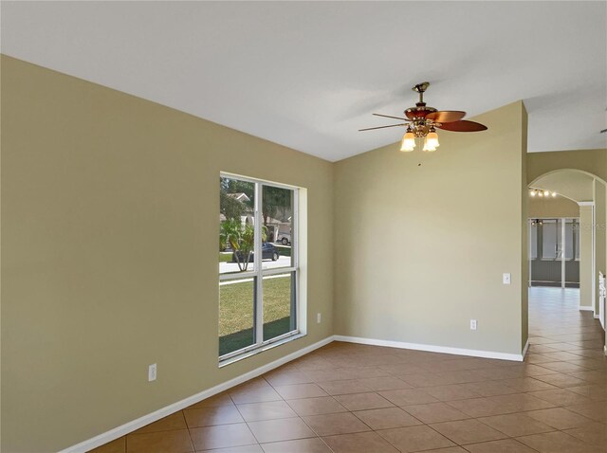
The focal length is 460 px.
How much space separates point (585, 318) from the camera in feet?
26.3

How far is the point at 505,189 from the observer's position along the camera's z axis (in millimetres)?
5344

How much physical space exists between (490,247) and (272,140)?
9.36ft

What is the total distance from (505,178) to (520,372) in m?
2.17

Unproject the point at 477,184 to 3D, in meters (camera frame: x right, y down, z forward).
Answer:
(2.10, -0.51, 5.50)

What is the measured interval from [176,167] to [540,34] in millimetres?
2997

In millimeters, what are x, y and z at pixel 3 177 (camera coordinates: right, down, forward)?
(-1670, -272, 2539)

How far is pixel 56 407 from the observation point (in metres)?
2.81

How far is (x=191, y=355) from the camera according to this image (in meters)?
3.88

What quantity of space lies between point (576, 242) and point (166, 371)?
12628 millimetres

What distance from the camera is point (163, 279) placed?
11.8 ft

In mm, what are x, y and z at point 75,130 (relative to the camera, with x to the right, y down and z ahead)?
(-1474, -622, 2949)

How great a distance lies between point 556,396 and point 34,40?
4.81 metres

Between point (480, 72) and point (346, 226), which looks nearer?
point (480, 72)

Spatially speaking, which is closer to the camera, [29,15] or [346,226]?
[29,15]

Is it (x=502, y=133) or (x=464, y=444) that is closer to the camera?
(x=464, y=444)

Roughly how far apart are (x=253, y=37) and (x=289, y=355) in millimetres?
3672

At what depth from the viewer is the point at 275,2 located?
2453mm

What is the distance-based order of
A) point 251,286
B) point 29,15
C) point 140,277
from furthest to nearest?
point 251,286
point 140,277
point 29,15

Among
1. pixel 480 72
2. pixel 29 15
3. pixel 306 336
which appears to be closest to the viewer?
pixel 29 15

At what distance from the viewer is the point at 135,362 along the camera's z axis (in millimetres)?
3355

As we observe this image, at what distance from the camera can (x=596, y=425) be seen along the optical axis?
3496mm

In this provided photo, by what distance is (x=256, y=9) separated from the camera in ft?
8.19
